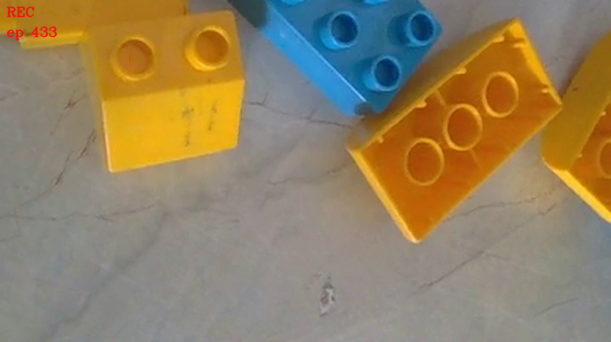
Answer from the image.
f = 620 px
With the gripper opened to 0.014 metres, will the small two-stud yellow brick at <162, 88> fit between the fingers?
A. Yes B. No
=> B
